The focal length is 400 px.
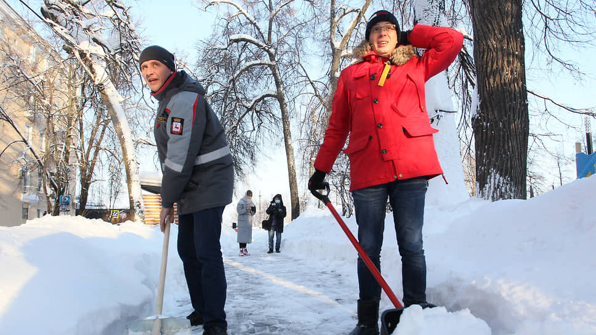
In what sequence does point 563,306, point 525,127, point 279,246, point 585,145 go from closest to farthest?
point 563,306 < point 525,127 < point 279,246 < point 585,145

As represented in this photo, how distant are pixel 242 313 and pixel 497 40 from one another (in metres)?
4.40

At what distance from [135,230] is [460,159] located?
567 centimetres

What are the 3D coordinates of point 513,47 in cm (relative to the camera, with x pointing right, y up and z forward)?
(269, 149, 495)

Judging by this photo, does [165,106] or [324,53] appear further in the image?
[324,53]

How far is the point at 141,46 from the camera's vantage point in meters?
11.7

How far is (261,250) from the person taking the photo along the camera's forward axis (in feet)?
40.1

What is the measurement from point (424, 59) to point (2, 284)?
106 inches

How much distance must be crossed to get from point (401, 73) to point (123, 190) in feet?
82.9

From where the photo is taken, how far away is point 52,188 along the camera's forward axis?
19.5 metres

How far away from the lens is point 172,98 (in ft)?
8.66

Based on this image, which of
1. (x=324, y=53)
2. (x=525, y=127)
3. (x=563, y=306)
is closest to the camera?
(x=563, y=306)

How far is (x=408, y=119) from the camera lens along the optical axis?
7.75 ft

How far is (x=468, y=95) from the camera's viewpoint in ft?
30.6

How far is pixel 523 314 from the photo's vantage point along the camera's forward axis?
188 centimetres

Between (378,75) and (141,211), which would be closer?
(378,75)

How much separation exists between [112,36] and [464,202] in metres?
10.3

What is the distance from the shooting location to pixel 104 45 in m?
11.0

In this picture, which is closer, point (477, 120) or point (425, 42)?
point (425, 42)

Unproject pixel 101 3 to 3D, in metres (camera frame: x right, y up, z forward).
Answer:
(-5.58, 4.67, 11.34)

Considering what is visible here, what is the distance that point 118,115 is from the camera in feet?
38.9

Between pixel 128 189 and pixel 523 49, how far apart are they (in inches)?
429

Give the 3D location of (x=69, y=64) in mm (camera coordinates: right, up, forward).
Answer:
(-7423, 3356, 12953)
